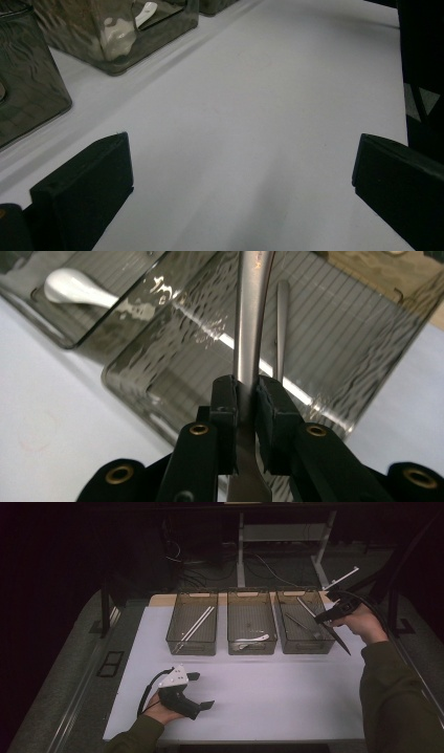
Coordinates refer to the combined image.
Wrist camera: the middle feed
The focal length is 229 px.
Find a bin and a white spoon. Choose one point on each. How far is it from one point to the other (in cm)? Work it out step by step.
Bin: pixel (315, 345), depth ≈ 23.2 cm
White spoon: pixel (72, 285), depth ≈ 24.0 cm
Offset in the image plane ≈ 26.1 cm
Depth offset = 24.0 − 23.2 = 0.8 cm
Total distance = √(offset in the image plane² + depth offset²) = √(26.1² + 0.8²) = 26.1 cm
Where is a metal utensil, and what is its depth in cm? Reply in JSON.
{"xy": [250, 330], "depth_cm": 8.9}
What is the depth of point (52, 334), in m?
0.172
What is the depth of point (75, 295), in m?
0.240
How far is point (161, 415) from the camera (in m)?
0.216
